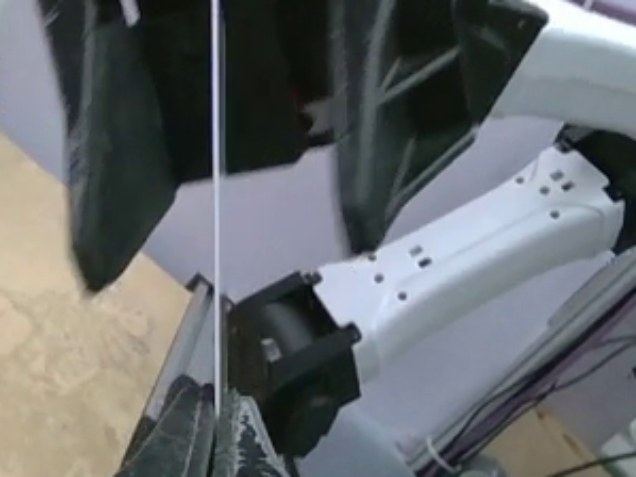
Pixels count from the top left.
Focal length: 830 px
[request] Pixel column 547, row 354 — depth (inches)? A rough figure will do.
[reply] 32 in
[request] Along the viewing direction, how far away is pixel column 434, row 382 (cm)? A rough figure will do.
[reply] 84 cm
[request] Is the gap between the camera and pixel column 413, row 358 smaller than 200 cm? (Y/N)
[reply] Y
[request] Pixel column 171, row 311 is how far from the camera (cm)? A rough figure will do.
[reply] 73 cm
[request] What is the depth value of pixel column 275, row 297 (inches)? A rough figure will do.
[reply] 20 in
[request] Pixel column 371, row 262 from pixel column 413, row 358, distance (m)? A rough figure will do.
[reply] 0.34 m
